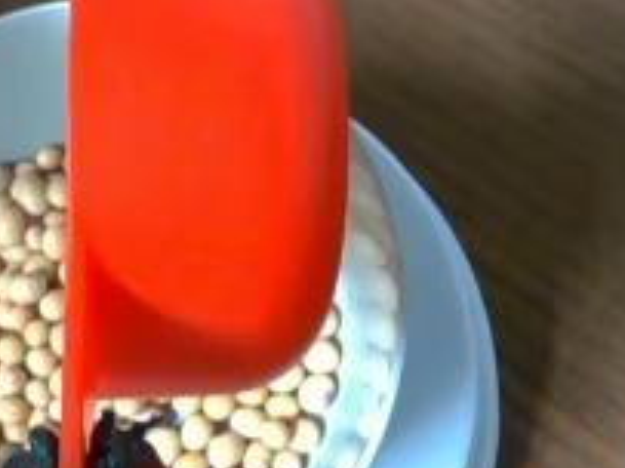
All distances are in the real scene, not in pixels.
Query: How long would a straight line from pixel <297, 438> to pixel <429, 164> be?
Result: That's roughly 9.2 centimetres.
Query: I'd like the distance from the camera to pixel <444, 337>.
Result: Estimated at 21.0 centimetres.
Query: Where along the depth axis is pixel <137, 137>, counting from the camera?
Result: 9.4 centimetres.
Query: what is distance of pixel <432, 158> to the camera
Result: About 26.4 centimetres from the camera.
